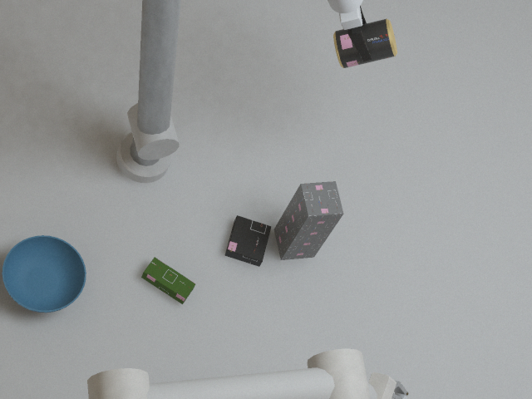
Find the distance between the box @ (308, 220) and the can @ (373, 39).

Just about 0.37 meters.

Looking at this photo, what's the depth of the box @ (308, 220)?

Looks like 2.44 meters.

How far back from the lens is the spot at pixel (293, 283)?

Roughly 2.59 meters from the viewpoint.

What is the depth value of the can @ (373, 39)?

It's 2.41 meters away.

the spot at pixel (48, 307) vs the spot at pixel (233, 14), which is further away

The spot at pixel (233, 14) is further away.

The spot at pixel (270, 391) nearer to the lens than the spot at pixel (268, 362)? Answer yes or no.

Yes.

